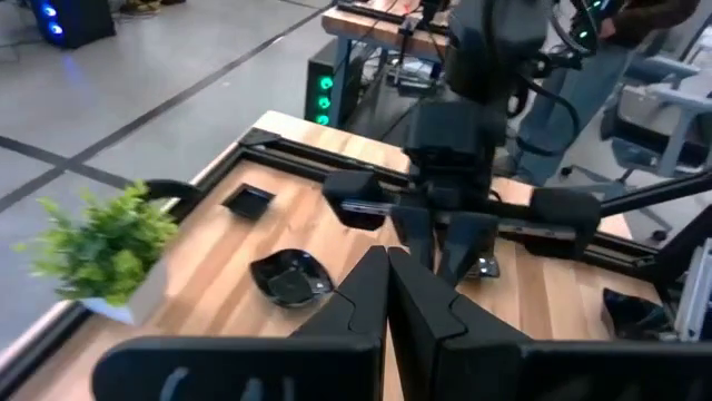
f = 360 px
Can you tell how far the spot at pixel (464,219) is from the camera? Roughly 0.24m
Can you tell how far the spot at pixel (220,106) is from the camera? Roughly 2.50m
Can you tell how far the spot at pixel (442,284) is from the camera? Roughly 0.08m
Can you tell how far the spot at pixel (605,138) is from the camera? Roughly 1.87m
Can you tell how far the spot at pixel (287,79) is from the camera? Roughly 2.95m
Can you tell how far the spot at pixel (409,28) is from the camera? Roughly 1.45m
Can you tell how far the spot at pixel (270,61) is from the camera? Roughly 3.17m
